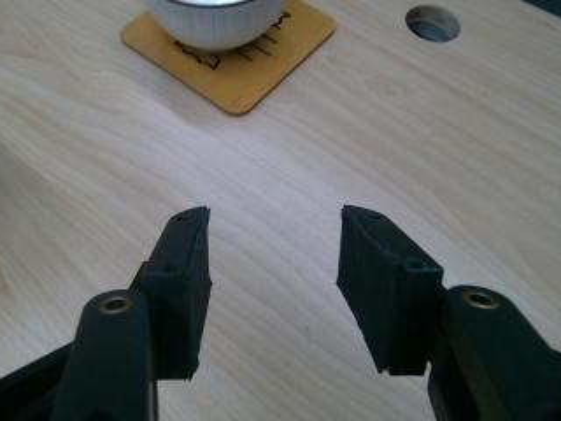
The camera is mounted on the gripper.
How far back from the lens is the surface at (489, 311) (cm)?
7
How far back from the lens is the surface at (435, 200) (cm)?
28
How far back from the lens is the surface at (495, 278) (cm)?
26
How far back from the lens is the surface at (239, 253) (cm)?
25
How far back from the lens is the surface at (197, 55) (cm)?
31
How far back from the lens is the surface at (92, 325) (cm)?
6
